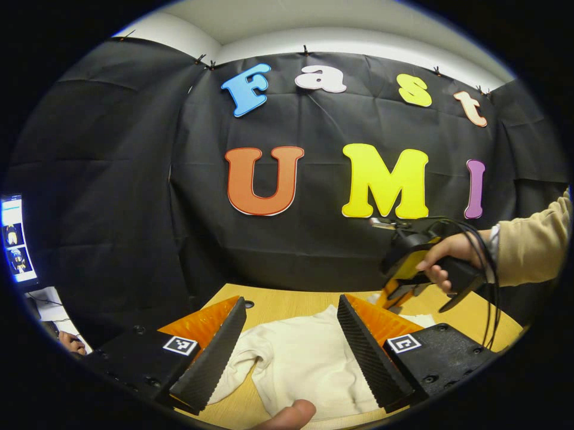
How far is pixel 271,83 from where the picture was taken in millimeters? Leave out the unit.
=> 662
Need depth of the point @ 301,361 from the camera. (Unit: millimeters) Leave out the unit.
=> 302
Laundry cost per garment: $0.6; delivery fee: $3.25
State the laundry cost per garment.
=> $0.6 per garment
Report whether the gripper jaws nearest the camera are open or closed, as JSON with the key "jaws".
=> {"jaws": "open"}
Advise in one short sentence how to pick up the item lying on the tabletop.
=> Pinch the soft pale fabric gently at an edge and lift it slowly so it doesn't snag.
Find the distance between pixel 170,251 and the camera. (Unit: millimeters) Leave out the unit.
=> 696
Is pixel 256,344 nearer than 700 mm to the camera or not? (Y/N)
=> Y
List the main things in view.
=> Gripper jaws, pale cloth, table, black curtain, colourful letters, hands, hand-held device
